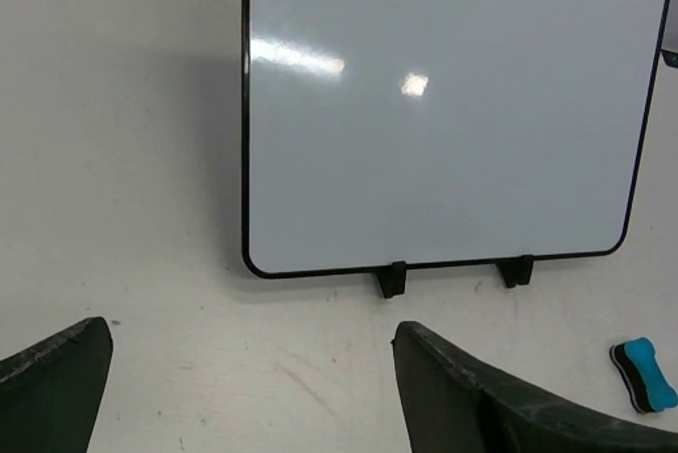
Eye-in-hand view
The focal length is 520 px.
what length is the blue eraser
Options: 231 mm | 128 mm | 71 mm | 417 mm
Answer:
71 mm
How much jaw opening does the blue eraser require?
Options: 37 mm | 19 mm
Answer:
37 mm
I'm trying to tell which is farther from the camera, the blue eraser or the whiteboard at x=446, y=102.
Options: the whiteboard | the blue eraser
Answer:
the blue eraser
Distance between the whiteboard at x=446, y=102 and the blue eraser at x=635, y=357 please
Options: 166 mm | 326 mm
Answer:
326 mm
